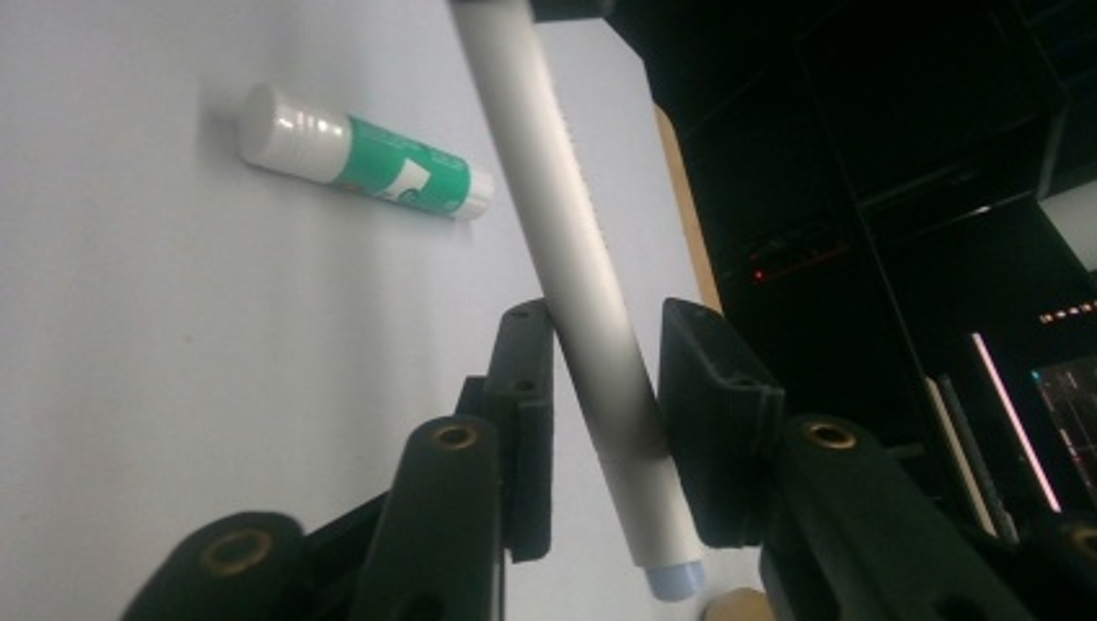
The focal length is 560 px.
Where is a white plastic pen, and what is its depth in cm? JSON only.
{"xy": [498, 32], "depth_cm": 8.6}
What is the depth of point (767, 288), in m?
2.01
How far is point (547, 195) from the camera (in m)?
0.09
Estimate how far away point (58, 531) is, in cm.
11.7
